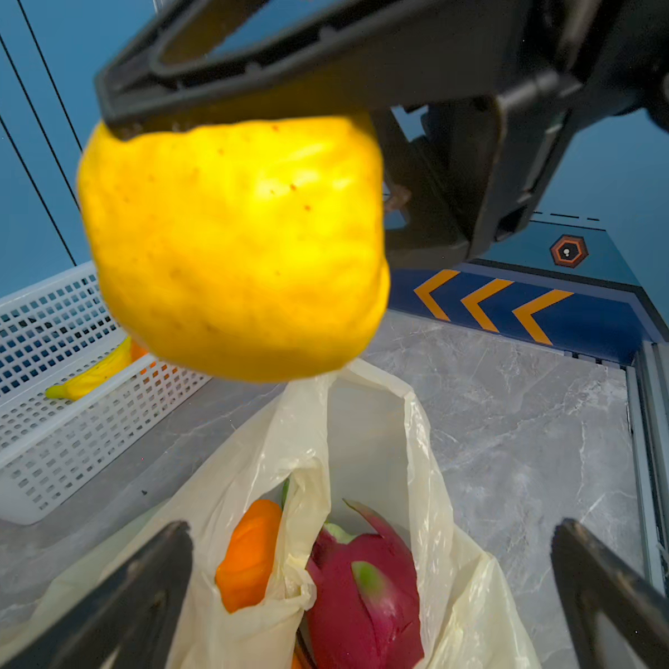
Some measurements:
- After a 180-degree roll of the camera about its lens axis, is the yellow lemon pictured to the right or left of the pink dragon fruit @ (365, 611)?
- right
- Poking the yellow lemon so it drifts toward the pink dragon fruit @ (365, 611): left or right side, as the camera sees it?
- left
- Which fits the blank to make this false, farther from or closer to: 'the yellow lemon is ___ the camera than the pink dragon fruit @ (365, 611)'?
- farther from
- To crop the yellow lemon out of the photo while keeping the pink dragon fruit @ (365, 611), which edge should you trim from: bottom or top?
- top
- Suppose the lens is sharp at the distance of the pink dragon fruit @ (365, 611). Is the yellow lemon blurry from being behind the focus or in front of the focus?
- in front of the focus
